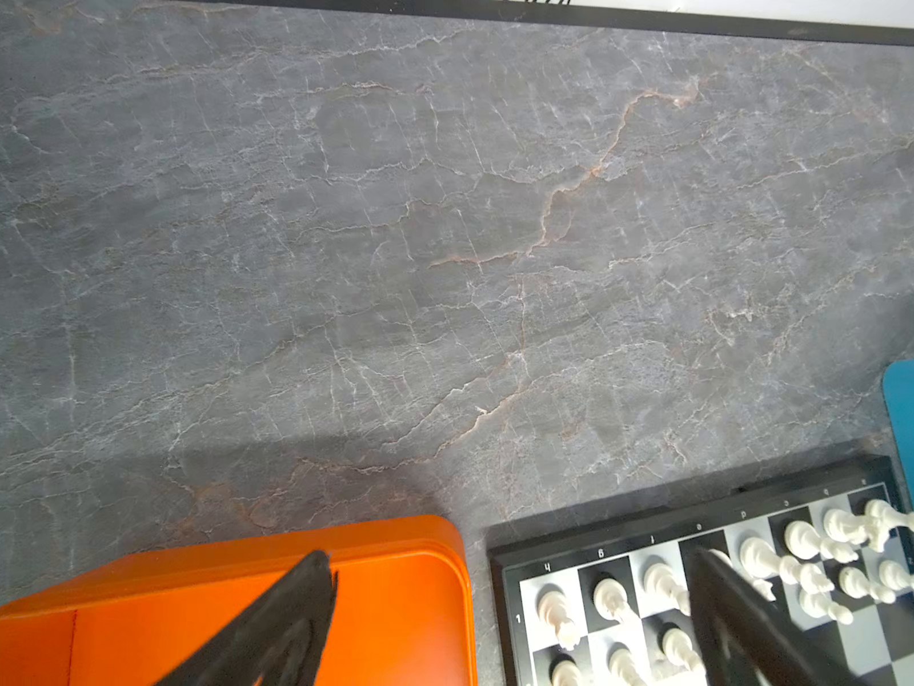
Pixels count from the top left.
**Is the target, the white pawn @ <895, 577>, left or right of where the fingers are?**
right

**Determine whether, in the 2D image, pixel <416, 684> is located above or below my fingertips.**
below

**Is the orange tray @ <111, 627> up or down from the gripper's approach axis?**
down

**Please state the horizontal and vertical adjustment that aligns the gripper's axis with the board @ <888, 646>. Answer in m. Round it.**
right by 0.23 meters, then down by 0.17 meters

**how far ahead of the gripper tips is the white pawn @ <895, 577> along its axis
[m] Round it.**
0.09 meters

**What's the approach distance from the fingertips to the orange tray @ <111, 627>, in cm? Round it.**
5 centimeters

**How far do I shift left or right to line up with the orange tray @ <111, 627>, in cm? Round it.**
left by 19 centimeters

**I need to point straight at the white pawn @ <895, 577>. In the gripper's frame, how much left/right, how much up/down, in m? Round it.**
right by 0.24 meters, then down by 0.14 meters

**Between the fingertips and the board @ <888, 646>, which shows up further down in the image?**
the board @ <888, 646>

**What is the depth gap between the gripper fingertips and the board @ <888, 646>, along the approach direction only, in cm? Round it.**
7 centimeters

